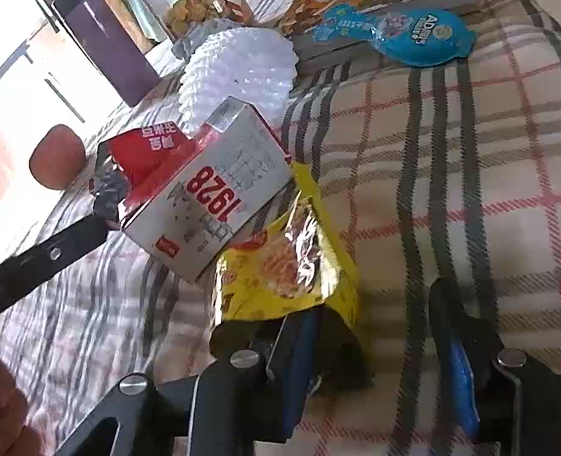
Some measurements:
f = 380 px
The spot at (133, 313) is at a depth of 0.212 m.
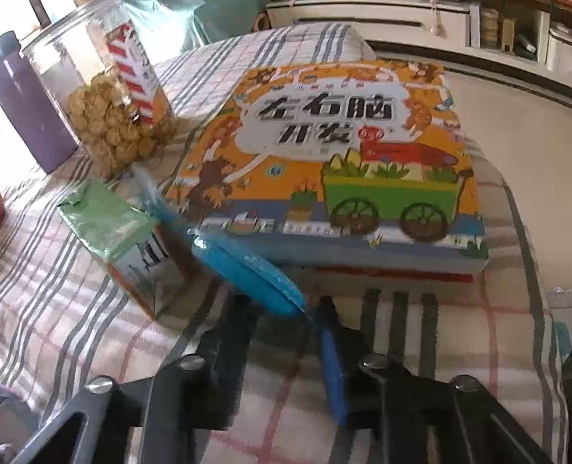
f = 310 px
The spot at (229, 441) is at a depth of 0.094 m.
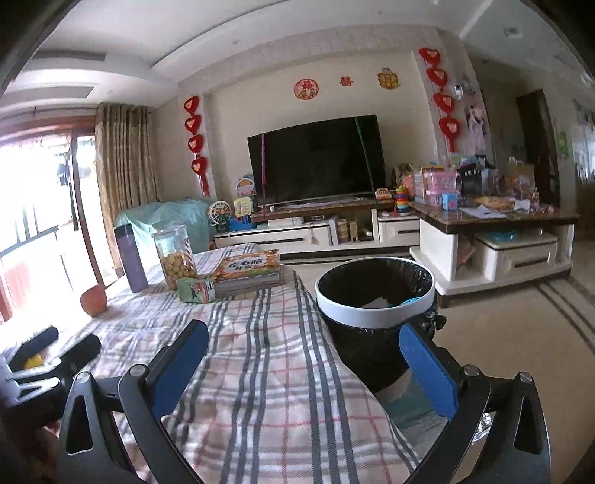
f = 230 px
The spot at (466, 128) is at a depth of 1.463 m.
